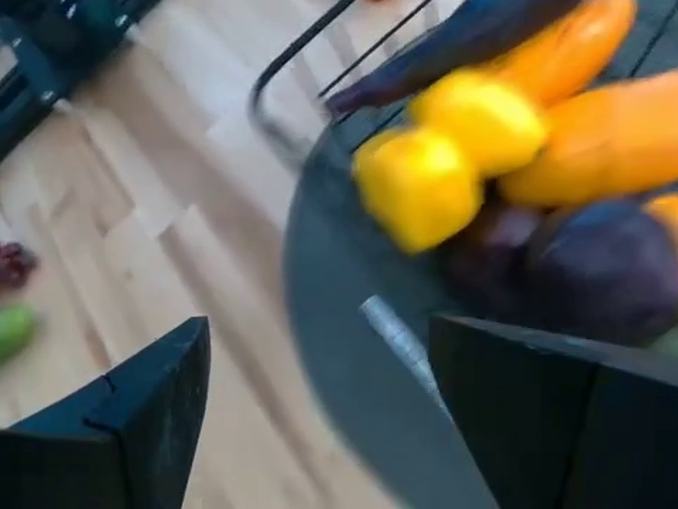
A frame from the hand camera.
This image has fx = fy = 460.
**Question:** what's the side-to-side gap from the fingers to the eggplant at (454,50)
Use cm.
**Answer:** 8.4 right

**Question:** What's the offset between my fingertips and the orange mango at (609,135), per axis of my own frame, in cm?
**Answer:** 15.4 right, 3.2 up, 13.8 forward

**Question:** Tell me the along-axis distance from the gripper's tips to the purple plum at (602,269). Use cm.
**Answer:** 7.2

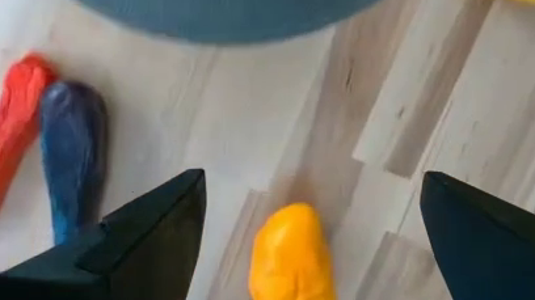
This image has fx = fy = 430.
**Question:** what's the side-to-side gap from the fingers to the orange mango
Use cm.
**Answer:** 0.4 left

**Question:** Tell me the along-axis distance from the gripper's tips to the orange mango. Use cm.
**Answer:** 11.1

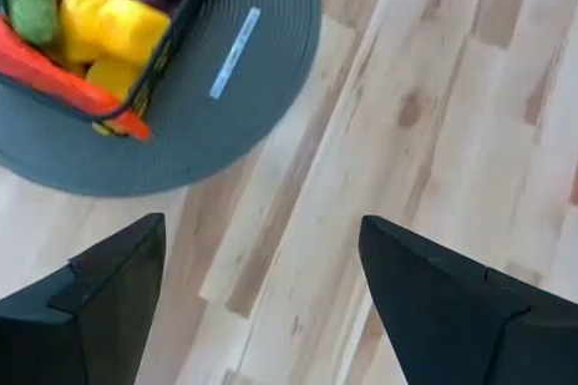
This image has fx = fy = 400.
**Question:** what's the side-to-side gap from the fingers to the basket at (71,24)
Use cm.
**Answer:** 12.8 left

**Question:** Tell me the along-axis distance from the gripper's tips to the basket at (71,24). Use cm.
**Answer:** 20.8

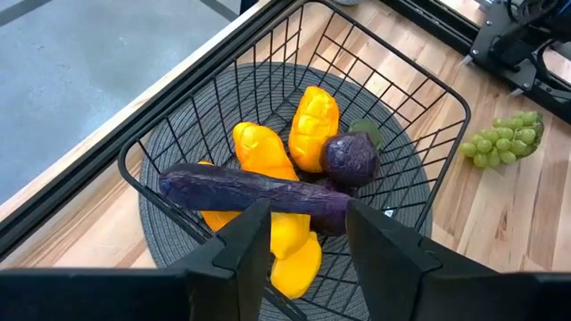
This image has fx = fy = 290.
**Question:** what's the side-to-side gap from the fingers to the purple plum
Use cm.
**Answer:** 5.2 right

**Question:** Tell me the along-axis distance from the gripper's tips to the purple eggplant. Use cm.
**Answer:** 12.6

